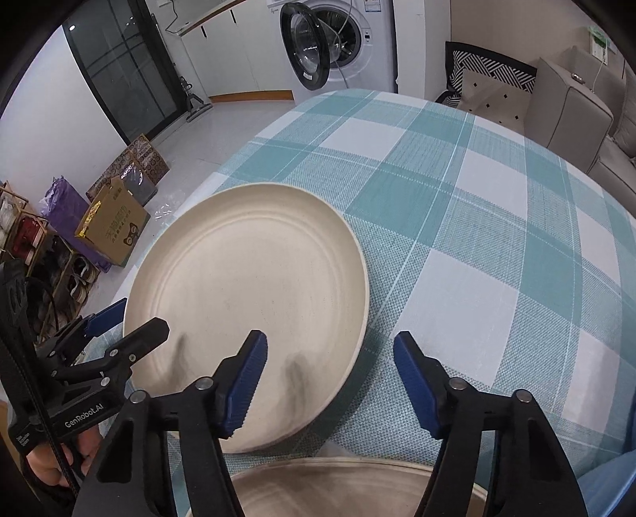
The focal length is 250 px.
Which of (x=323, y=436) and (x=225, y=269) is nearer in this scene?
(x=323, y=436)

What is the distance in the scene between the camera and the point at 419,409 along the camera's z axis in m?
0.078

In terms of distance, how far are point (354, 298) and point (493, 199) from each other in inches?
6.41

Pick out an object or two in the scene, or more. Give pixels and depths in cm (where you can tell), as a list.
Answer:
- large cream plate [247,286]: 17.3 cm
- blue dish [612,473]

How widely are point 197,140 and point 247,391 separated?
5.981 ft

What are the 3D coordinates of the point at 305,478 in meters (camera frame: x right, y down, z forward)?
(-0.013, 0.108, 0.095)

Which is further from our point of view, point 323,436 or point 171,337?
point 171,337

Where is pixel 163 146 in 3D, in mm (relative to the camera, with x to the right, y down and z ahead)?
(-1361, -1056, 1448)

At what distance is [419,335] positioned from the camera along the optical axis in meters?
0.140

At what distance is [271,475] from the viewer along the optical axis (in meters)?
0.093

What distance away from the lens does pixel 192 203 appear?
0.782 feet

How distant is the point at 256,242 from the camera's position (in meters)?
0.191

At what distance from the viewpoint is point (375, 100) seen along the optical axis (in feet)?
0.944

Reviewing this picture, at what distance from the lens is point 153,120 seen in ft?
4.485

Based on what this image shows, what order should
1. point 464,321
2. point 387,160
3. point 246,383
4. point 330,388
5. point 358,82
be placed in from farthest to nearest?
1. point 358,82
2. point 387,160
3. point 464,321
4. point 330,388
5. point 246,383

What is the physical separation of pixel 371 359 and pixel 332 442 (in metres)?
0.057

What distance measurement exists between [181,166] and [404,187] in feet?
4.972

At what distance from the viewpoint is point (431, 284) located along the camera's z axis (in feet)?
0.504
